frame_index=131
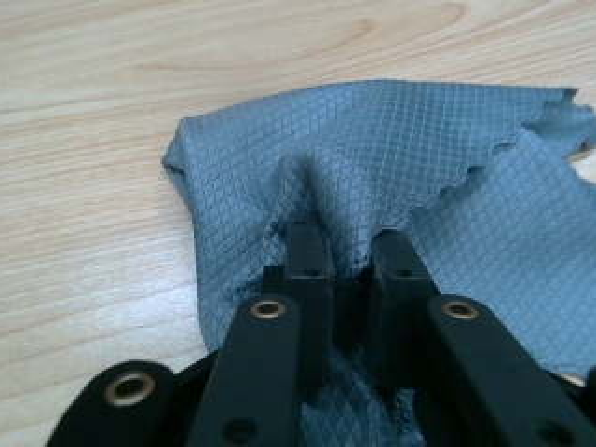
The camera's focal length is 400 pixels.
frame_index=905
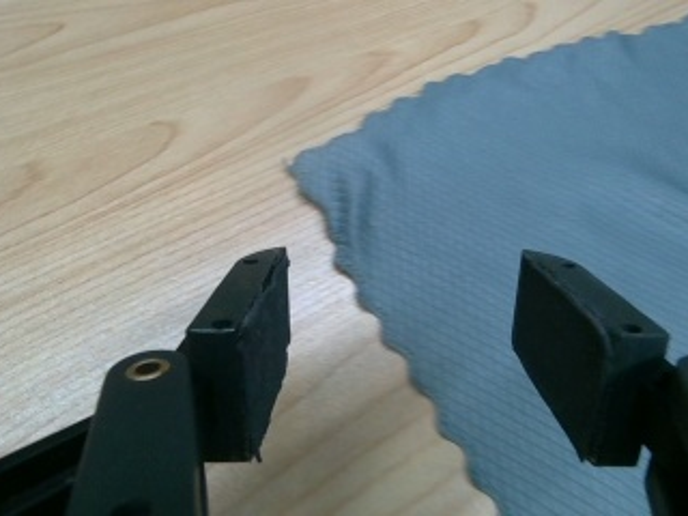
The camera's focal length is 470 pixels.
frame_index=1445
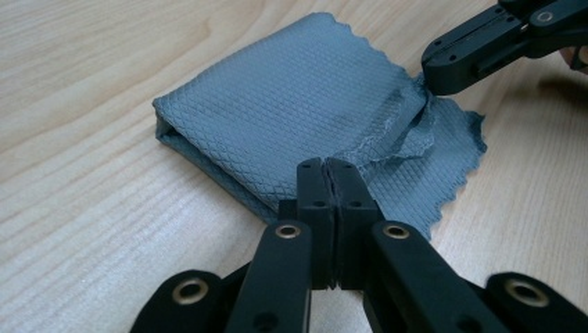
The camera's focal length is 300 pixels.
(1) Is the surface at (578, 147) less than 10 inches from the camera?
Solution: yes
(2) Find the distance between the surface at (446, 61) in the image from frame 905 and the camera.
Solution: 7.2 inches
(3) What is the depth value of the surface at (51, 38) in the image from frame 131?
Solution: 6.8 inches
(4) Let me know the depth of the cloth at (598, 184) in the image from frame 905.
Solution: 6.3 inches
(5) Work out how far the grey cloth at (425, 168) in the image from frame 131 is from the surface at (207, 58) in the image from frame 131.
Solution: 4.2 inches
